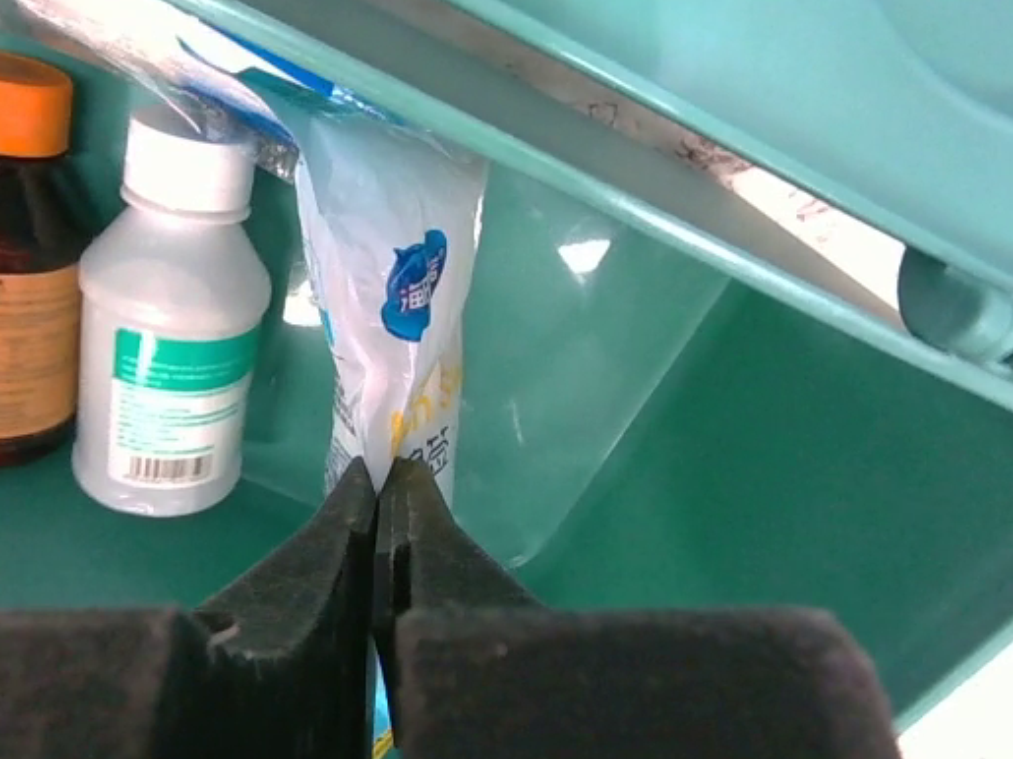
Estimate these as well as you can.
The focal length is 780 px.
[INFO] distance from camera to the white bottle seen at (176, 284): 18 centimetres
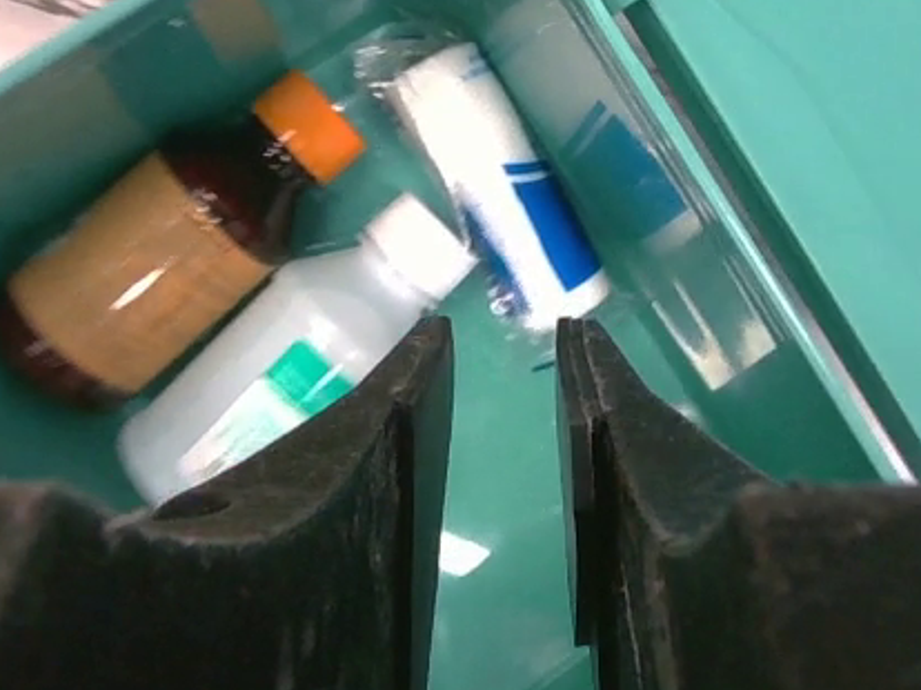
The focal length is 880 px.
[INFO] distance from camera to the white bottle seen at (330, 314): 22 centimetres
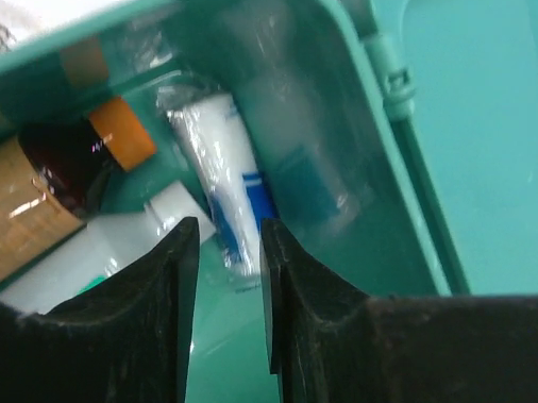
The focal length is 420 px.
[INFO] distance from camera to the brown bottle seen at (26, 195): 15 centimetres
